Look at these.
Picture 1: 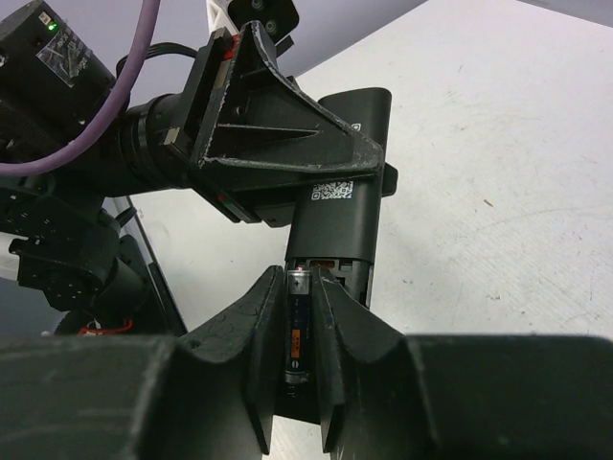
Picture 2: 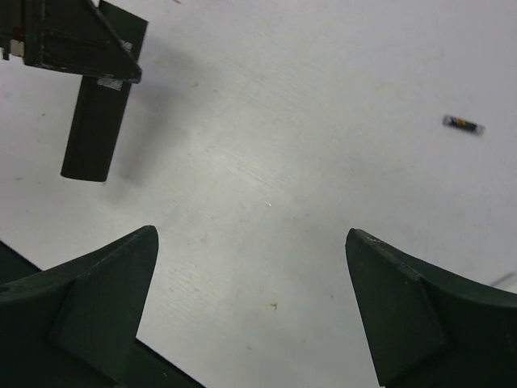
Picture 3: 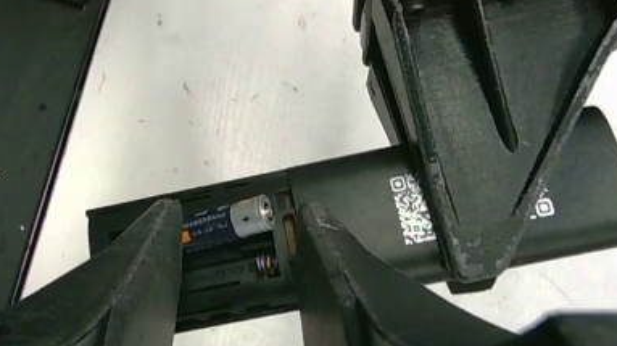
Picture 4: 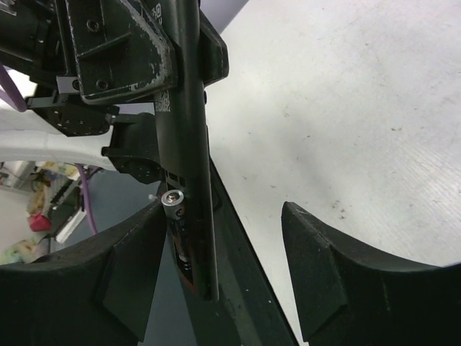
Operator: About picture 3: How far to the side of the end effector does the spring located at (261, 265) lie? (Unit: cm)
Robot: Approximately 0.6 centimeters to the right.
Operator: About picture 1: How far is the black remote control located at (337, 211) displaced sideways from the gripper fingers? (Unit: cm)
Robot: Roughly 1.7 centimeters to the right for the black remote control located at (337, 211).
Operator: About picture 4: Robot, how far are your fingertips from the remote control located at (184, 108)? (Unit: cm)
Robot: Estimated at 6.1 centimeters.
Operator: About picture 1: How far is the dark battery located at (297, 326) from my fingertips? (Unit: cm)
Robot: Around 2.0 centimeters, I'd say.
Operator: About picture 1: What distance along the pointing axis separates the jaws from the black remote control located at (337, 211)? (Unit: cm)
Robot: Close to 2.6 centimeters.
